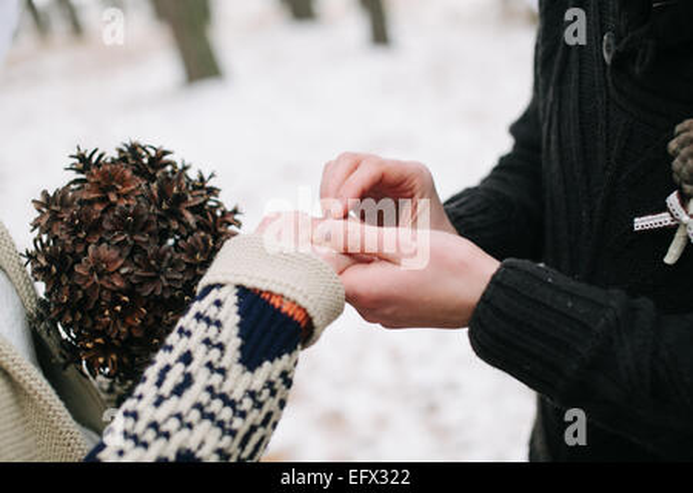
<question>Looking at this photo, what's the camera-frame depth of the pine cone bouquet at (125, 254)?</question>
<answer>I'd estimate 74 cm.</answer>
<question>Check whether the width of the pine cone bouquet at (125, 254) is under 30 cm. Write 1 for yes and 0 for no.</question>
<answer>1</answer>
